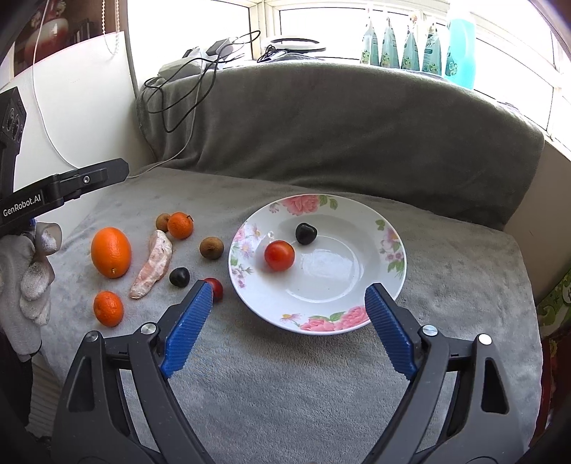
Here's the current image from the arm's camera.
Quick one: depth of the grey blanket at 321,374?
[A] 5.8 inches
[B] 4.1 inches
A
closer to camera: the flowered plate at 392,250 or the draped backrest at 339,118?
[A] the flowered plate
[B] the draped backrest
A
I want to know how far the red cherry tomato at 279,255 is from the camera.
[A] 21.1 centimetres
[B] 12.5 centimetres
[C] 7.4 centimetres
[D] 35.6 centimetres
A
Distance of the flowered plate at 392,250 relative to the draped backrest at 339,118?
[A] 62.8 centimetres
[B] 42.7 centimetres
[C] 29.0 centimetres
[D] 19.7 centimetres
D
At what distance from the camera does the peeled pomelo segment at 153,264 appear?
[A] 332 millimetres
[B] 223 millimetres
B
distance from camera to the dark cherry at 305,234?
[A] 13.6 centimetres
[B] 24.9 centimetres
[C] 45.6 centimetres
B
